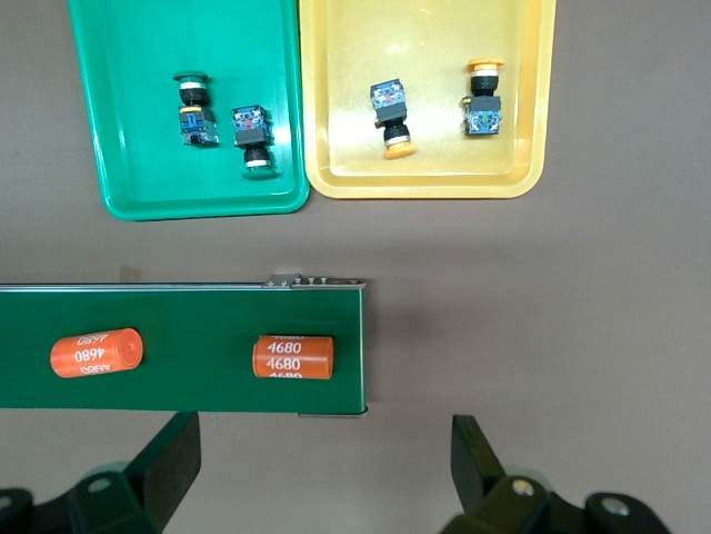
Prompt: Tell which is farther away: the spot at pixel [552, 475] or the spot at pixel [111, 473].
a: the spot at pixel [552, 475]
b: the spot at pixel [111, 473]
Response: a

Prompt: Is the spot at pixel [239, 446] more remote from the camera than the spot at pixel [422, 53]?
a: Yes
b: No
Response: a

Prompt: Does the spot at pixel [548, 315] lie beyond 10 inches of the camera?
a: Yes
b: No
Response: a

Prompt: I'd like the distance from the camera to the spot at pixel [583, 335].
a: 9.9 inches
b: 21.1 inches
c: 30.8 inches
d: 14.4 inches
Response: b

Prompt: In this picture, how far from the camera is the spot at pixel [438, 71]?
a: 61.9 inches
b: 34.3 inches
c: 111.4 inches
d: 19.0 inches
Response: d

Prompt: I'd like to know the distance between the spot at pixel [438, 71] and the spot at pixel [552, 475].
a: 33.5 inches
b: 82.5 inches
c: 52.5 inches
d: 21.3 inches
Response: d

